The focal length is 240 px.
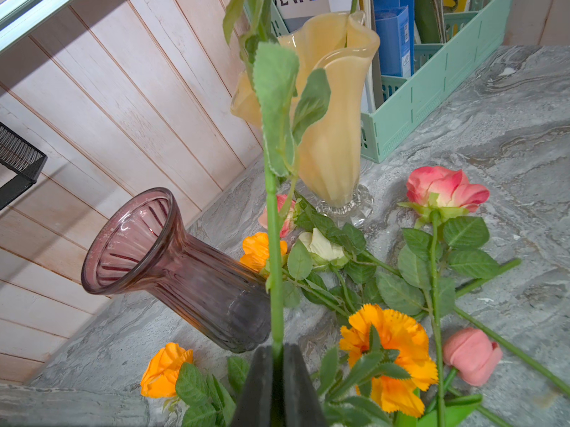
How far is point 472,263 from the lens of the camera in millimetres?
260

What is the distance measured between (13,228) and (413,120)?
0.685 m

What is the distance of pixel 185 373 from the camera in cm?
29.0

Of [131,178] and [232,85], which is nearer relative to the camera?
[131,178]

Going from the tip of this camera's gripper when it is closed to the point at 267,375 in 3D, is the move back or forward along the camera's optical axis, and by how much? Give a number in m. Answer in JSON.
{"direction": "back", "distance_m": 0.019}

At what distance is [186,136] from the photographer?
1.618 feet

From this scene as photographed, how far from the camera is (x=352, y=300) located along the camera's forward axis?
0.288m

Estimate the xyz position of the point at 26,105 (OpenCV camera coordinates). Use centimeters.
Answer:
(-38.2, -14.9, 34.3)

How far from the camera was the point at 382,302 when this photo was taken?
0.906ft

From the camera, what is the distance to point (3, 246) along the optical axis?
38.4 centimetres

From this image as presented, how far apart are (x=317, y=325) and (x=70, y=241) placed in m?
0.475

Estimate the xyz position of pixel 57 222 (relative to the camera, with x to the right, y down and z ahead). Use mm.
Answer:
(-409, 15, 414)

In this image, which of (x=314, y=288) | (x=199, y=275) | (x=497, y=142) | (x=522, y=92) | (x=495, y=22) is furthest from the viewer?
(x=495, y=22)

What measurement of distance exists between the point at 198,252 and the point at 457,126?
0.425 metres

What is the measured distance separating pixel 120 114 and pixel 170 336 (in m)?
0.367

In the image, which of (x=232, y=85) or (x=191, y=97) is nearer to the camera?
(x=191, y=97)

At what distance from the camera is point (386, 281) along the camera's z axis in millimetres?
270

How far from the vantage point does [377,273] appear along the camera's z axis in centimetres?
28.3

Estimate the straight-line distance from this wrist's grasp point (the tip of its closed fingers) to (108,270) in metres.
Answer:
0.185

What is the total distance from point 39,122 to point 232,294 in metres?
0.397

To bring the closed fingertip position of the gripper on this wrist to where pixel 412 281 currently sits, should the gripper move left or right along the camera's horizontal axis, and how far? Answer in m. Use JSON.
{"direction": "right", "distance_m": 0.141}

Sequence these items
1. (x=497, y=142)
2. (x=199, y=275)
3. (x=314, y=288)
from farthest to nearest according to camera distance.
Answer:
(x=497, y=142) → (x=314, y=288) → (x=199, y=275)

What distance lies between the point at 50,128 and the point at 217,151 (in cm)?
27.8

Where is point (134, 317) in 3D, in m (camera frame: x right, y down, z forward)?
(-0.284, 0.185, 0.439)

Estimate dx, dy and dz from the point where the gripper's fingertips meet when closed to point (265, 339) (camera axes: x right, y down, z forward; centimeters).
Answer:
(-2.2, 10.2, 21.4)

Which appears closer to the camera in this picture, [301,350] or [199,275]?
[199,275]

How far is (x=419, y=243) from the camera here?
0.292 metres
